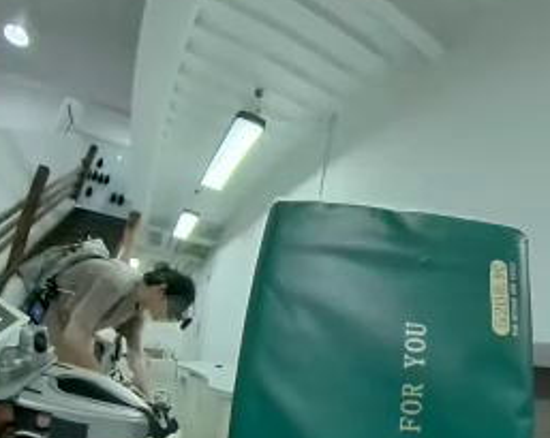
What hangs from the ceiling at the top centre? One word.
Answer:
Light
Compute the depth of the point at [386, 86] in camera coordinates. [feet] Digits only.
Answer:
6.4
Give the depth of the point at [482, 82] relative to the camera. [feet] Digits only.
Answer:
3.9
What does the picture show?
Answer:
A green package with gold lettering stands close to the camera in a white room, while a person wearing a backpack and headgear bends over equipment on the left.
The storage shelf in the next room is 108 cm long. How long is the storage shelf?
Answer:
The storage shelf is 108 cm long.
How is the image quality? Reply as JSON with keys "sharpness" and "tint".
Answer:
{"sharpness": "soft", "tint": "greenish"}
